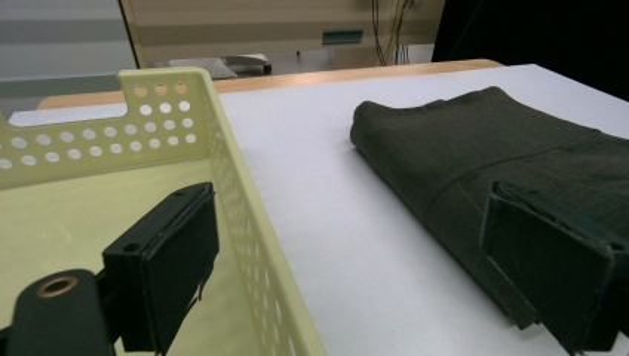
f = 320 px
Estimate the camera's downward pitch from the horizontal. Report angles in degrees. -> 38°.
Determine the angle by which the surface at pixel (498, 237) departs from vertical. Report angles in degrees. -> 2°.
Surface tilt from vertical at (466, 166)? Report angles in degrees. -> 86°.
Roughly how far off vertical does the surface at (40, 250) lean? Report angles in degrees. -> 89°.
